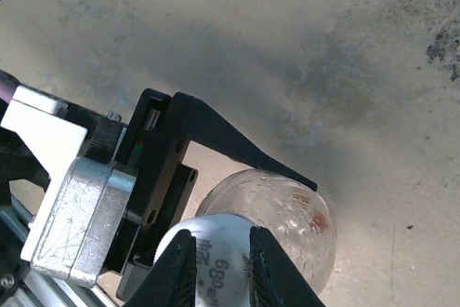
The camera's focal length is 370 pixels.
What translation of the gripper, in its own frame, lands the fingertips on the white bottle cap at (216,274)?
Answer: Left 0.2 centimetres; down 0.5 centimetres; back 0.4 centimetres.
